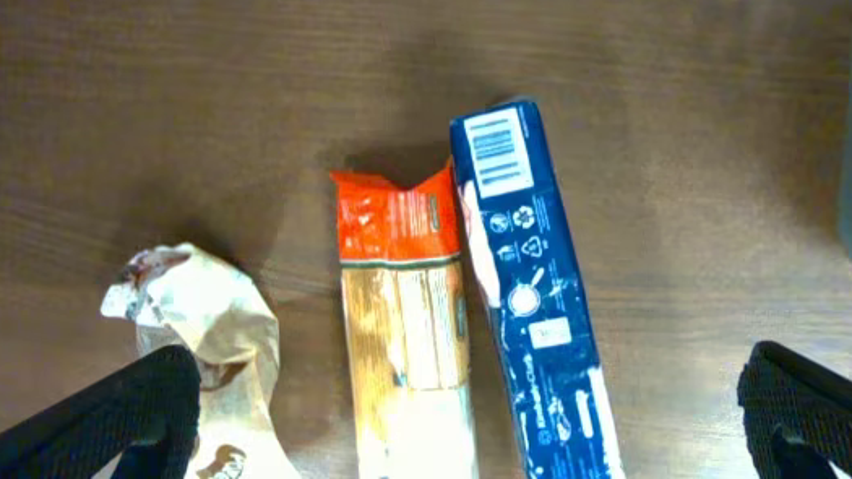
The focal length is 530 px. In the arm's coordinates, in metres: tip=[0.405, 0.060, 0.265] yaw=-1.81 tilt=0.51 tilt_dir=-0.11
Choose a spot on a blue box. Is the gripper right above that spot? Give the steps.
Blue box: pixel (520, 236)
Going straight down, the gripper lands at: (508, 266)
Offset right in the image ≈ 0.006 m
Offset up in the image ≈ 0.017 m
Image right, in the arm's axes = (cos(yaw), sin(yaw)) = (cos(-1.81), sin(-1.81)) = (-0.237, -0.972)
Image up, in the arm's axes = (-sin(yaw), cos(yaw)) = (0.972, -0.237)
Move = offset right · image right + offset up · image up = 0.006 · (-0.237, -0.972) + 0.017 · (0.972, -0.237) = (0.015, -0.010) m
Goal = tip + move = (0.405, 0.060) + (0.015, -0.010) = (0.420, 0.050) m
Length of the move = √(0.015² + (-0.010)²) = 0.018 m
Lined up (within 0.02 m)? 0.018 < 0.02, so yes
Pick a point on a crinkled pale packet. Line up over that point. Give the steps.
Crinkled pale packet: pixel (195, 306)
Going straight down, the gripper lands at: (508, 266)
Offset right in the image ≈ -0.205 m
Offset up in the image ≈ -0.034 m
Image right, in the arm's axes = (cos(yaw), sin(yaw)) = (cos(-1.81), sin(-1.81)) = (-0.237, -0.972)
Image up, in the arm's axes = (-sin(yaw), cos(yaw)) = (0.972, -0.237)
Move = offset right · image right + offset up · image up = -0.205 · (-0.237, -0.972) + (-0.034) · (0.972, -0.237) = (0.016, 0.207) m
Goal = tip + move = (0.405, 0.060) + (0.016, 0.207) = (0.421, 0.267) m
Length of the move = √(0.016² + 0.207²) = 0.208 m
Lined up already (within 0.02 m)? 0.208 ≥ 0.02, so no
